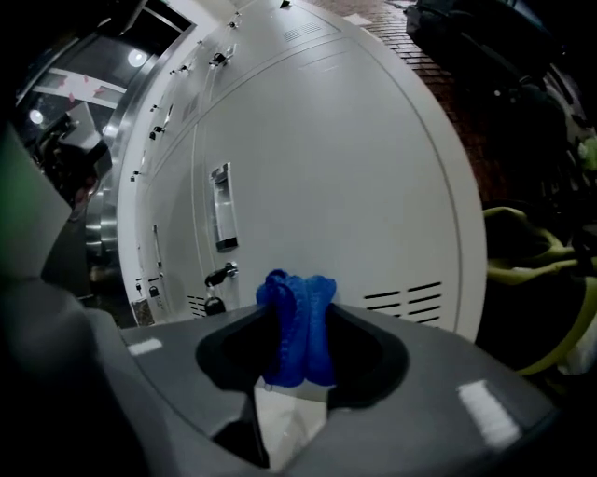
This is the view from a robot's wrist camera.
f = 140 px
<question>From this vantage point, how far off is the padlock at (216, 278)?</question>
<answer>About 13.4 cm.</answer>
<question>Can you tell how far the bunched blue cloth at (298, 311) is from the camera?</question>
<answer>About 7.9 cm.</answer>
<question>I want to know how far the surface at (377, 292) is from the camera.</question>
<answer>About 10.3 cm.</answer>
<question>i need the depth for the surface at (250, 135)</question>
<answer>About 14.2 cm.</answer>
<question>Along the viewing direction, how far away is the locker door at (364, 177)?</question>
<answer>About 10.3 cm.</answer>
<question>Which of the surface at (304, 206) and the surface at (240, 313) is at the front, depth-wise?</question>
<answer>The surface at (240, 313).</answer>
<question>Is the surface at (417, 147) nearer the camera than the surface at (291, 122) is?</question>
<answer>Yes.</answer>
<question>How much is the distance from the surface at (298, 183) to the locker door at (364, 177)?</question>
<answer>About 5.6 cm.</answer>
